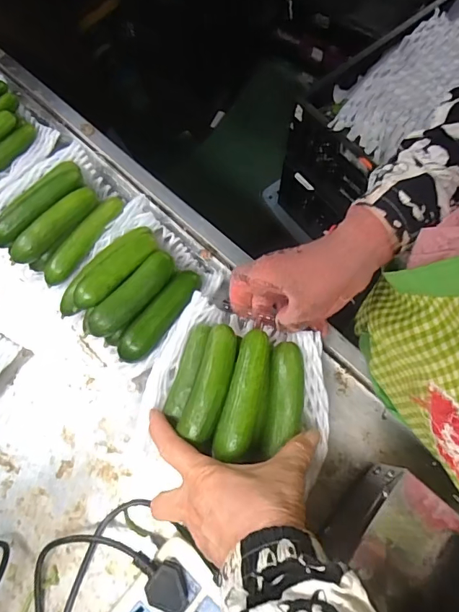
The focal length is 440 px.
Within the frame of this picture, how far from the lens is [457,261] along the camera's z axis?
0.253 metres

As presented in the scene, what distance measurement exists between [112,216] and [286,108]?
92.8 cm

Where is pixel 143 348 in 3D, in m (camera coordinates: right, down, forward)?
(-0.085, 0.040, 0.440)

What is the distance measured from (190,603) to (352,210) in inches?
13.99

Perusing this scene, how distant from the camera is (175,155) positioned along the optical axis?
5.290 ft

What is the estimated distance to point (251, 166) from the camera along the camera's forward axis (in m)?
1.642

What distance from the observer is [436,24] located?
880 mm

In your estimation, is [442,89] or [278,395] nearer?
[278,395]

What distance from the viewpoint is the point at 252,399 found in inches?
14.29

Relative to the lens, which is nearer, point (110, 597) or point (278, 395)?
point (278, 395)

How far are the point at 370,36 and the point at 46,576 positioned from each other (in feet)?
5.241

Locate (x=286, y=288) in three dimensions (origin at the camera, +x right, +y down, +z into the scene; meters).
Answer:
(0.048, -0.017, 0.372)

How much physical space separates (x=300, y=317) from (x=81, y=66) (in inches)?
55.87

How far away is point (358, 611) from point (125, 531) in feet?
0.862

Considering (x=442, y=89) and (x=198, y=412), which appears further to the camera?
(x=442, y=89)

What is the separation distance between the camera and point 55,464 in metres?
0.460

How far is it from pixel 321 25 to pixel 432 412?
1526mm

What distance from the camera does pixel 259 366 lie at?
0.369m

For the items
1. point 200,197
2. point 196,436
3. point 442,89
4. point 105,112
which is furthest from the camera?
point 200,197

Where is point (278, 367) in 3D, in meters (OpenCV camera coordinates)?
(0.041, 0.051, 0.384)

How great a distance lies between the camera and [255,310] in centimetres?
42.6

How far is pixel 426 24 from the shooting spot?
2.866ft

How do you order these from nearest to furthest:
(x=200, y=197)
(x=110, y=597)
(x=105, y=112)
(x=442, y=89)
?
(x=110, y=597) → (x=442, y=89) → (x=105, y=112) → (x=200, y=197)
